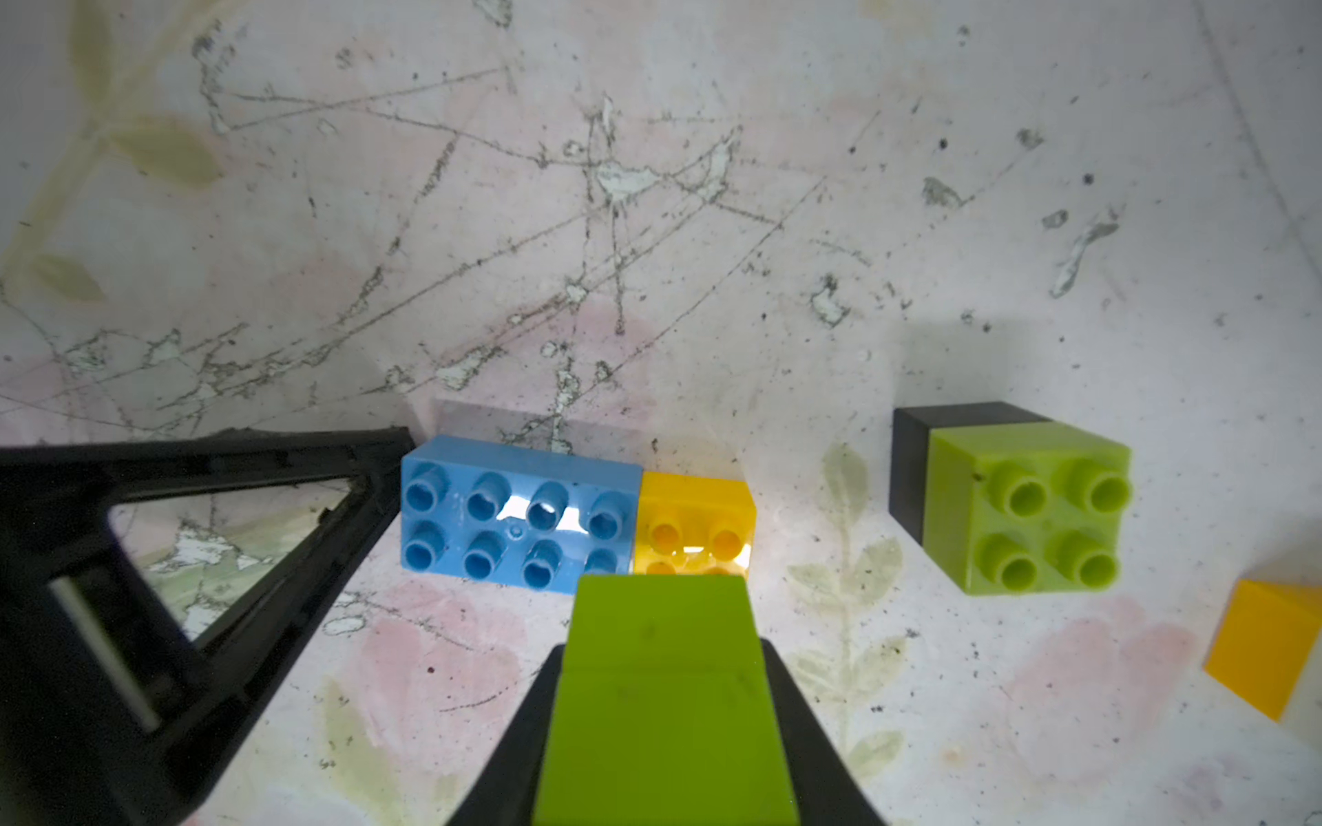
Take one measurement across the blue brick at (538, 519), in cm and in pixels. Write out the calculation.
True size ≈ 6.1 cm
Opposite edges: (401, 499), (633, 534)
Size in the image = √((633 − 401)² + (534 − 499)²) = 235 px
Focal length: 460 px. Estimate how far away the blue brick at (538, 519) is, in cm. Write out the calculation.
Depth = focal length × true size / size in the image = 460 × 6.1 / 235 = 11.9 cm
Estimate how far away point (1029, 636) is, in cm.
15.0
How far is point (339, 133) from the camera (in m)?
0.12
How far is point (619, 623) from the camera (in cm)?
7.9
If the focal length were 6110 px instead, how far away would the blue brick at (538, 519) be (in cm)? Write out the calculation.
Depth = focal length × true size / size in the image = 6110 × 6.1 / 235 = 158.6 cm
